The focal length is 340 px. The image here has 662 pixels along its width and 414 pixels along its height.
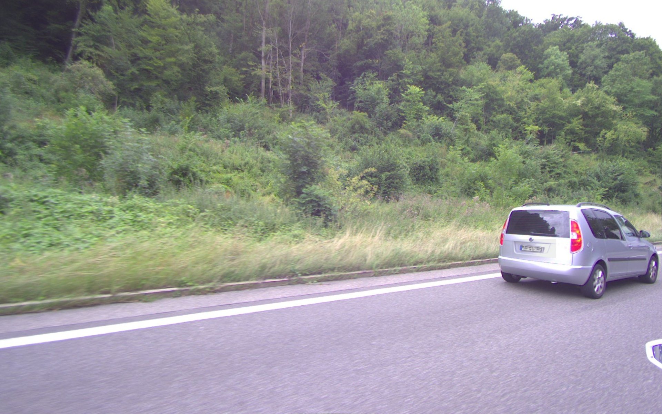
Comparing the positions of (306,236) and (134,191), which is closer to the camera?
(306,236)

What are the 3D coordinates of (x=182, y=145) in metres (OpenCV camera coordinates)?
(-10.58, -4.28, 23.73)

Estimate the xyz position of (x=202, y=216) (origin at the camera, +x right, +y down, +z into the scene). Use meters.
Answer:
(-3.88, 0.21, 10.02)

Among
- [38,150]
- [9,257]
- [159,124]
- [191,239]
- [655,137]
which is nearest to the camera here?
[9,257]

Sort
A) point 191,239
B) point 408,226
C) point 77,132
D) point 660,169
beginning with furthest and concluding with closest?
1. point 660,169
2. point 77,132
3. point 408,226
4. point 191,239

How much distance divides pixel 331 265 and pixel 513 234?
11.8 ft

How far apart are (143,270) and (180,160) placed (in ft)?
53.4

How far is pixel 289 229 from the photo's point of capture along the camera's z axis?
376 inches

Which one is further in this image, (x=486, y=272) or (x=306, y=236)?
(x=306, y=236)

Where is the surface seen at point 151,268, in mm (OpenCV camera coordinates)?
(-3162, 988, 5904)

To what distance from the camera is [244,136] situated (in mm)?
32125

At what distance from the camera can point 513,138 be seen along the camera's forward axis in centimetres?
4835

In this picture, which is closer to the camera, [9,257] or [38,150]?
[9,257]

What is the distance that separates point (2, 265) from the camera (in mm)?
5230

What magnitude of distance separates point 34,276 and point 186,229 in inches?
120

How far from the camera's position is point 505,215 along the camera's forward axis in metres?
5.55

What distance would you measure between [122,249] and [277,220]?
4.48 metres

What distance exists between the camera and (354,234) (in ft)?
33.8

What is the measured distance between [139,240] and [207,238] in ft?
4.55

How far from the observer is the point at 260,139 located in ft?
110

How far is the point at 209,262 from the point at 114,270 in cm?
150

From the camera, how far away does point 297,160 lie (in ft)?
40.2

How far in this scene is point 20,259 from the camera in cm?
552
